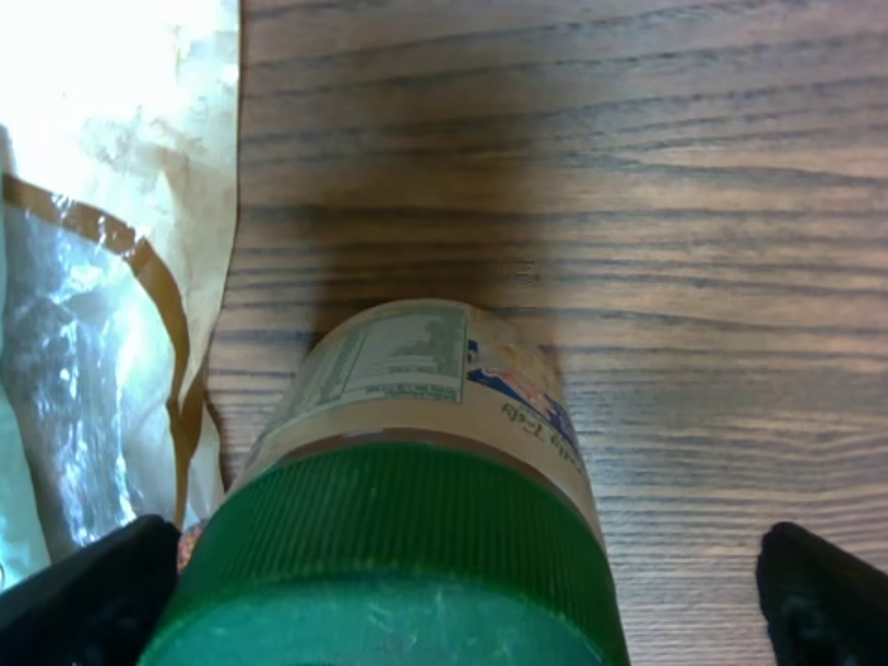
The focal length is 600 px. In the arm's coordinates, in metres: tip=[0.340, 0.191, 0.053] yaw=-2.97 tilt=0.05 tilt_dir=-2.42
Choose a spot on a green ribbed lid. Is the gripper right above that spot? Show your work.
Green ribbed lid: at (394, 554)
Where the gripper would land: (472, 377)
Gap right in the image ≈ -0.010 m
Gap up in the image ≈ 0.021 m (measured parallel to the ground, though from here the point appears below the landing spot)
Image right, in the arm's axes = (cos(yaw), sin(yaw)) = (cos(-2.97), sin(-2.97)) = (-0.985, -0.171)
Image up, in the arm's axes = (-sin(yaw), cos(yaw)) = (0.171, -0.985)
Move = gap right × image right + gap up × image up = -0.010 × (-0.985, -0.171) + 0.021 × (0.171, -0.985) = (0.013, -0.019) m
New position = tip + move = (0.340, 0.191) + (0.013, -0.019) = (0.353, 0.172) m
Length of the move = √(0.013² + (-0.019)²) = 0.023 m
Lined up (within 0.02 m)? 0.023 ≥ 0.02, so no
